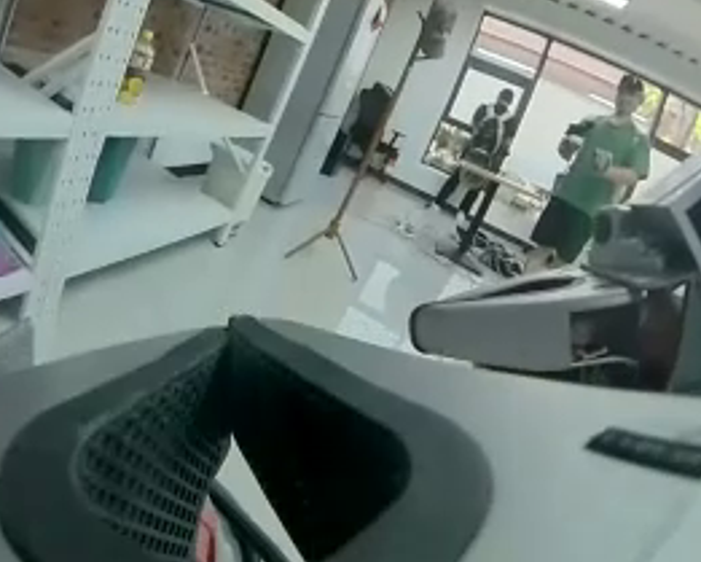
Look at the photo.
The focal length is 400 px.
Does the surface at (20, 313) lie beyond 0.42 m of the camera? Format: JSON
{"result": true}
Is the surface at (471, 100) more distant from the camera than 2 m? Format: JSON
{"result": true}
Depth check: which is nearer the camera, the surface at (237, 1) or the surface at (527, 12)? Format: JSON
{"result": "surface at (237, 1)"}
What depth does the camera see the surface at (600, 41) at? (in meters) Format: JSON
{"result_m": 4.5}
